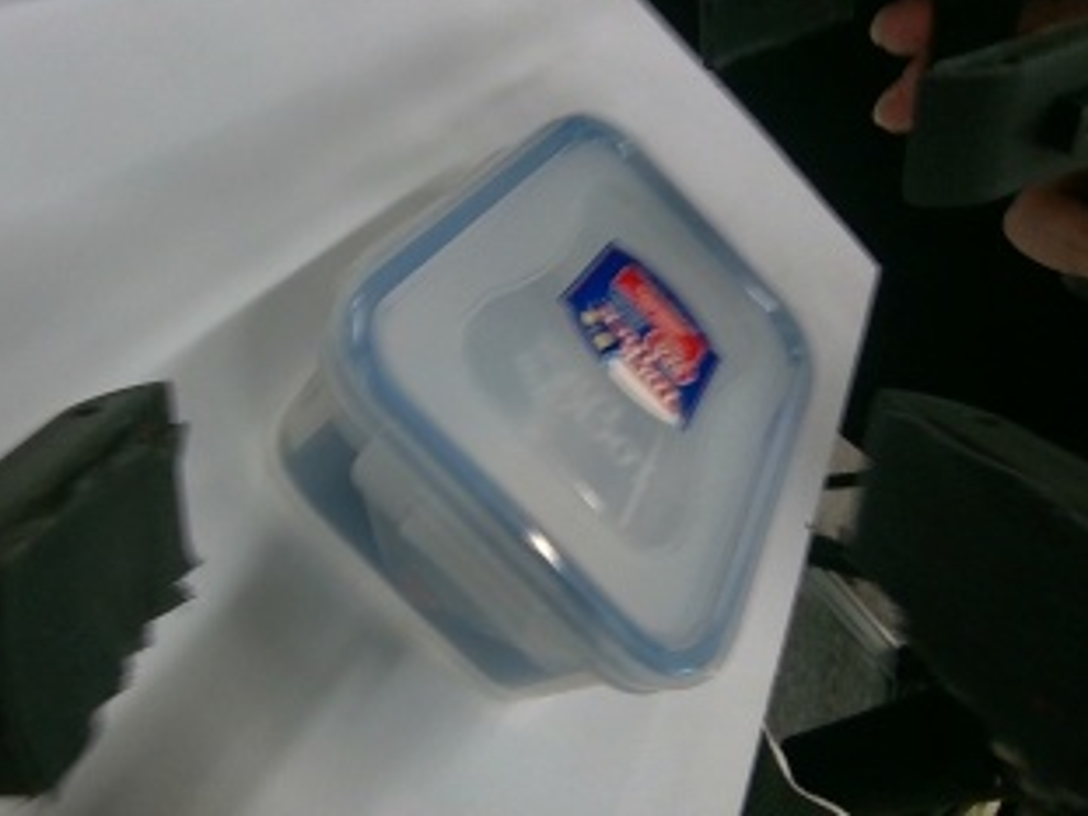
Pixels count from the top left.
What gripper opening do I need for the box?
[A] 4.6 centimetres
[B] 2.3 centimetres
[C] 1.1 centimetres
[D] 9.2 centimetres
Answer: [D] 9.2 centimetres
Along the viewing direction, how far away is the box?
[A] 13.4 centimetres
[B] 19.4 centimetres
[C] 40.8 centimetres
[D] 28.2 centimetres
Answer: [A] 13.4 centimetres
